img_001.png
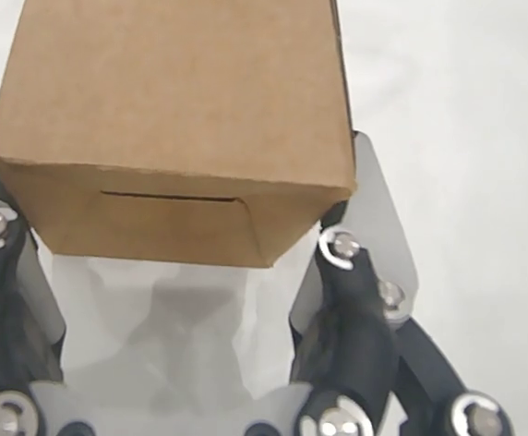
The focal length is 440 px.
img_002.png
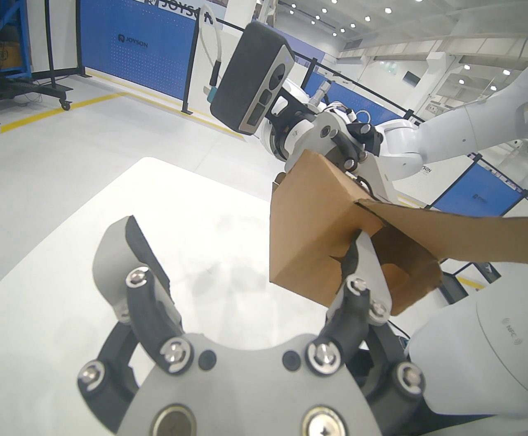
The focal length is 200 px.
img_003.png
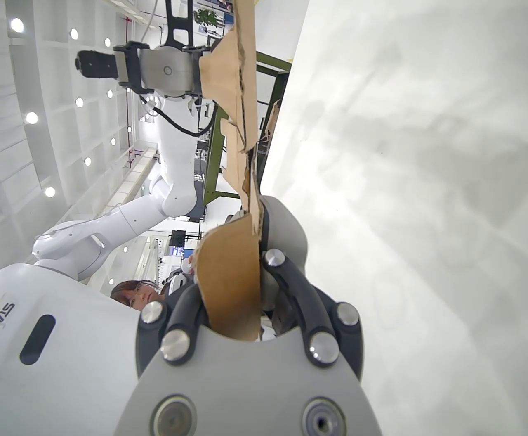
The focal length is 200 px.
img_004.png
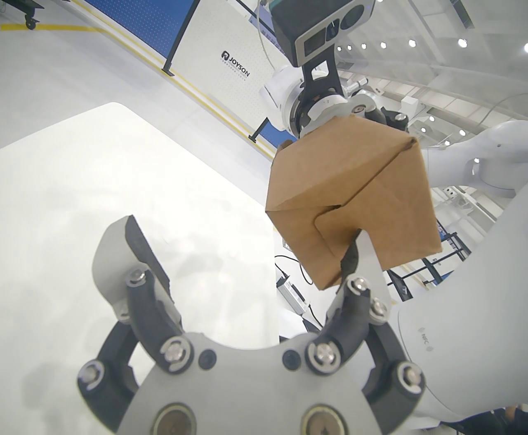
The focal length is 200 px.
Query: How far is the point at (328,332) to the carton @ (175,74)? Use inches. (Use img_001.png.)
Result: ~2.4 inches
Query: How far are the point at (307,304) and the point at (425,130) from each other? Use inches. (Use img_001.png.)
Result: ~5.7 inches
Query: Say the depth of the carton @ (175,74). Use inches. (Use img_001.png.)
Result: ~3.7 inches
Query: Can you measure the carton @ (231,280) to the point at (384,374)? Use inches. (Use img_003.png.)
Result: ~11.2 inches
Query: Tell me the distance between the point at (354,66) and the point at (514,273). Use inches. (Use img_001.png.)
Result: ~4.3 inches
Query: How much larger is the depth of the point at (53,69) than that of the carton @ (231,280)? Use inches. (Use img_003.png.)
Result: ~135.3 inches
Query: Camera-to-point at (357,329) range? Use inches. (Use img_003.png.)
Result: ~2.6 inches
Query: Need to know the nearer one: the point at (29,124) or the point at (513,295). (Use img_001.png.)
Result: the point at (29,124)
